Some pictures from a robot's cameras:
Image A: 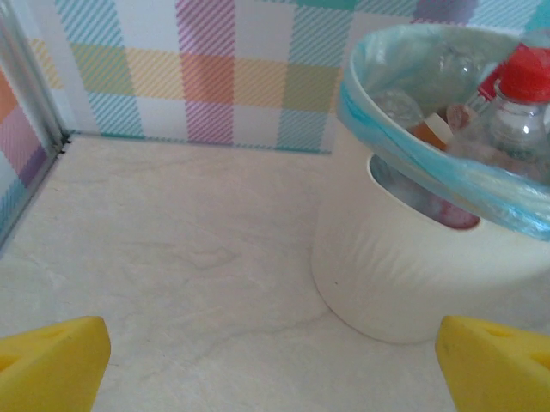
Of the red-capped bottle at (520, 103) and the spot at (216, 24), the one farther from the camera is the spot at (216, 24).
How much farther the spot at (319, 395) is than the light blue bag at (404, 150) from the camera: 0.169 m.
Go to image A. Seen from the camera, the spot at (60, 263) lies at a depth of 0.460 m.
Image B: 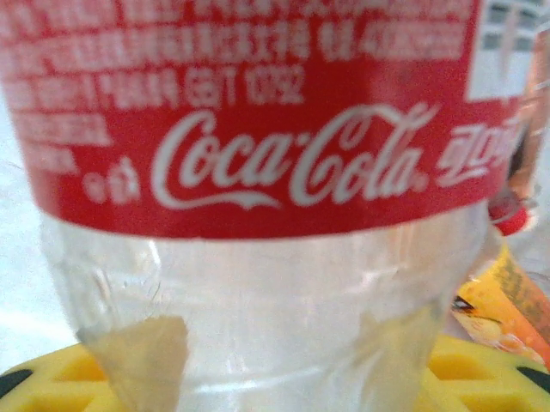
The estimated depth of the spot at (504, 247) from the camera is 0.208 m.
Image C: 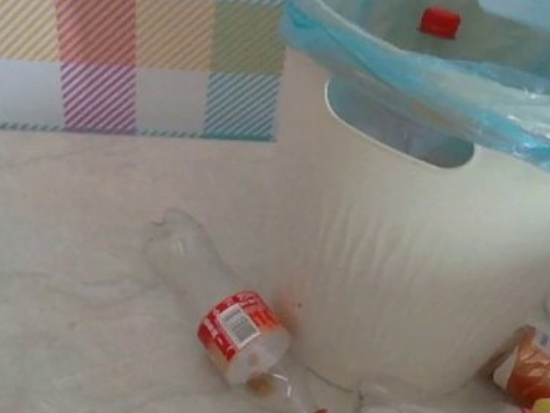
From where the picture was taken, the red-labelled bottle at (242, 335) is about 0.438 m away.
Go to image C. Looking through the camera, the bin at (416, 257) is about 0.360 m away.
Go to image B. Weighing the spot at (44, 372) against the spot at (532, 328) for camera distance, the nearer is the spot at (44, 372).
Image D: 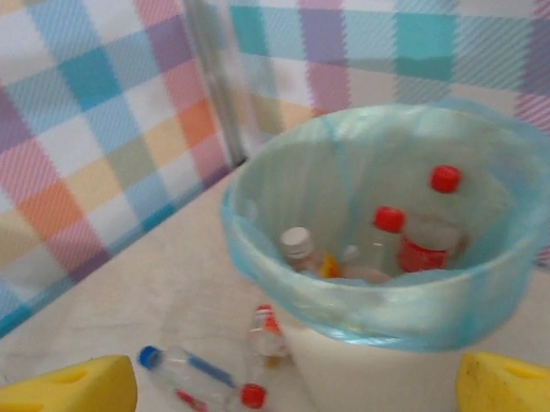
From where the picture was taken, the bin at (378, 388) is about 0.352 m away.
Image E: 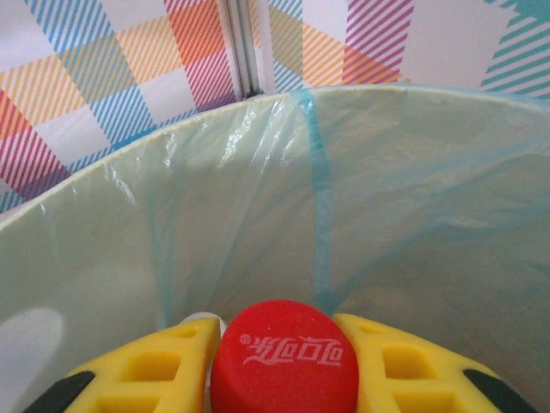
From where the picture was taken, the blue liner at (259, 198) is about 0.148 m away.
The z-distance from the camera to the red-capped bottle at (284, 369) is 0.066 m.
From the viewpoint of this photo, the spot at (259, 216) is 0.154 m away.
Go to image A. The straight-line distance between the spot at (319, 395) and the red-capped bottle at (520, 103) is 0.348 m.
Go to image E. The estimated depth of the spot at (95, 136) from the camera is 0.592 m.
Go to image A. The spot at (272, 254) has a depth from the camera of 0.502 m.
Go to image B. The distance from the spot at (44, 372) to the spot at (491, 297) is 0.233 m.
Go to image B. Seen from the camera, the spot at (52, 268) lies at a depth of 0.174 m.
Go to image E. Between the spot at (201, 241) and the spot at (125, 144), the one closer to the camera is the spot at (201, 241).
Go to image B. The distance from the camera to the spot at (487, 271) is 0.201 m.
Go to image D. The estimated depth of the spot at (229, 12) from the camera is 0.792 m.
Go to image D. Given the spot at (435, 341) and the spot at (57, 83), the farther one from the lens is the spot at (57, 83).
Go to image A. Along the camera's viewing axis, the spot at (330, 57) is 0.546 m out.
